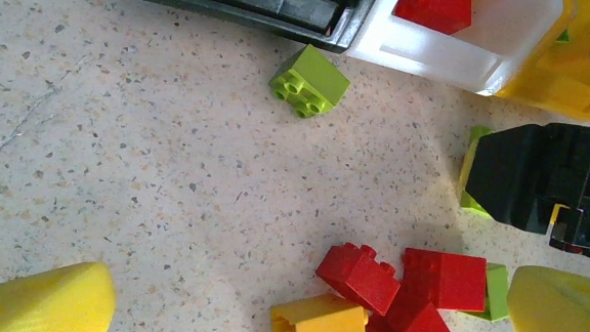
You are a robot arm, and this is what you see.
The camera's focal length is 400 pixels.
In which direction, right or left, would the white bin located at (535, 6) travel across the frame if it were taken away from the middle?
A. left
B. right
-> B
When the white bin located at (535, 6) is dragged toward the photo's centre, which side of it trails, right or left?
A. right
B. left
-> A
